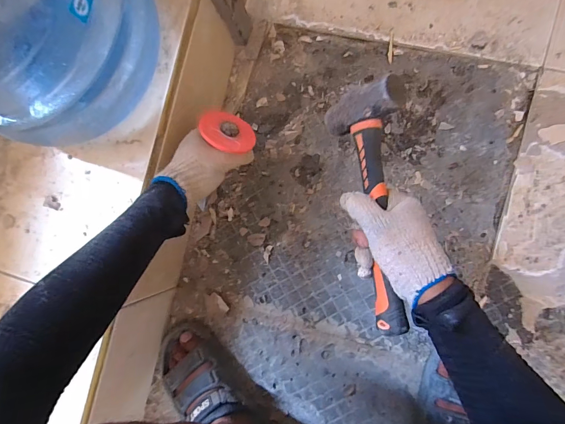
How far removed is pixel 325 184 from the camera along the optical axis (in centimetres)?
58.0

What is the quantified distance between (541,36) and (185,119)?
57.2cm

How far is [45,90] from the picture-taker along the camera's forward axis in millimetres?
321

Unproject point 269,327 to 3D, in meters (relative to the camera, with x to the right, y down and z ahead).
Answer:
(-0.024, 0.205, 0.589)

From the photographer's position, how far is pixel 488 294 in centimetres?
54.0

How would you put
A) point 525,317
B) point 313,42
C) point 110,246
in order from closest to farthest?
point 110,246 → point 525,317 → point 313,42

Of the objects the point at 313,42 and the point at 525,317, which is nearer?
the point at 525,317

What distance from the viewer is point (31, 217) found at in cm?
46.8

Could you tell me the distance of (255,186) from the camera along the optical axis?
606mm

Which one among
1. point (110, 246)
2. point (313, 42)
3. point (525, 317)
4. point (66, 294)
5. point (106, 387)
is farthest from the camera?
point (313, 42)

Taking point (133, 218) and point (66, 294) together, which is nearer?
point (66, 294)

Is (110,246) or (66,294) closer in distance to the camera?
(66,294)

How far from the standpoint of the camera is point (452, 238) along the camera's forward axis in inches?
21.86

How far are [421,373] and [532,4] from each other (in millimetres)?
615

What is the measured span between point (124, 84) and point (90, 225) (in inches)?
7.68

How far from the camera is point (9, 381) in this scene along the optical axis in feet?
0.853

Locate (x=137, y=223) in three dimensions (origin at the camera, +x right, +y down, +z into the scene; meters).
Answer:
(-0.160, 0.013, 0.366)

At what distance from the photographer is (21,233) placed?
465 mm

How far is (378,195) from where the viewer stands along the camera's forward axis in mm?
383

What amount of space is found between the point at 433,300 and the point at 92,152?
0.460m

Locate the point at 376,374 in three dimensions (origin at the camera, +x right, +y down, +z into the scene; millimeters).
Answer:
(156, 272, 559)

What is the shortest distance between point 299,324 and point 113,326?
11.55 inches

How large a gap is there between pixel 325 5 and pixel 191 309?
23.73 inches
